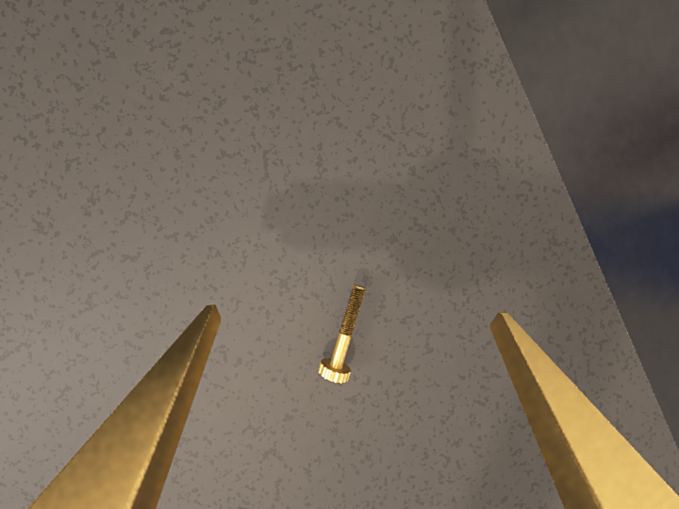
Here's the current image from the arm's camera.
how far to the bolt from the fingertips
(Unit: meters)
0.069 meters
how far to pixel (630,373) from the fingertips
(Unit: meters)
0.215 meters
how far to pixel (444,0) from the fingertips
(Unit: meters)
0.198 meters
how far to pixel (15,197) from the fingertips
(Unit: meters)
0.209 meters
